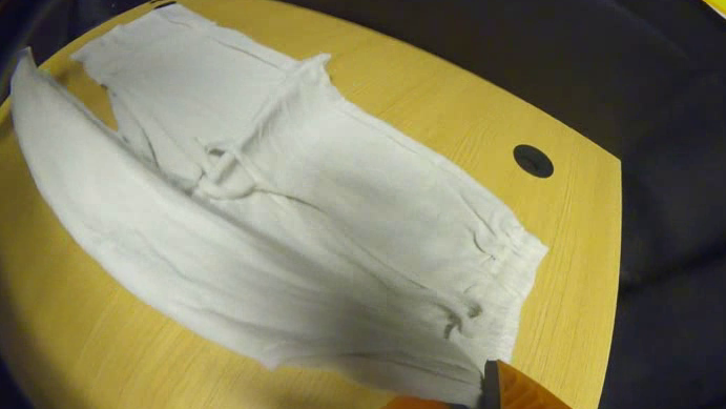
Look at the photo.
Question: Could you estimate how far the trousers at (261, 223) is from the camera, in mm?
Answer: 224

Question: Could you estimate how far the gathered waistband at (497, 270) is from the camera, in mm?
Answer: 228

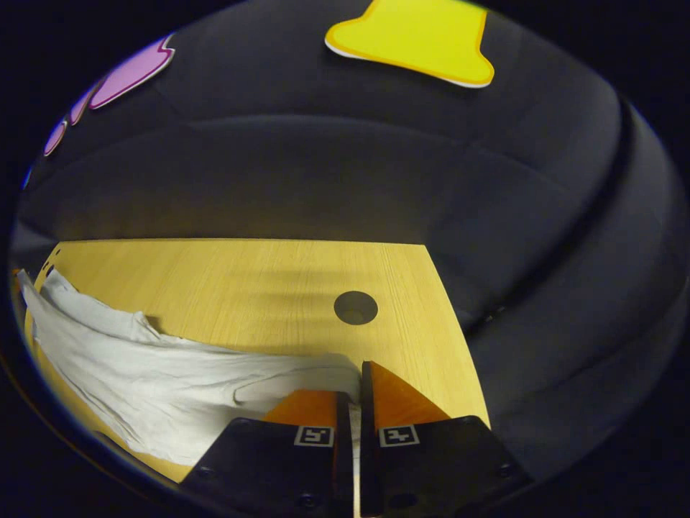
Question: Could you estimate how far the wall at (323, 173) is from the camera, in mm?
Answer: 260

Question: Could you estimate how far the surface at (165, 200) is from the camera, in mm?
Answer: 263

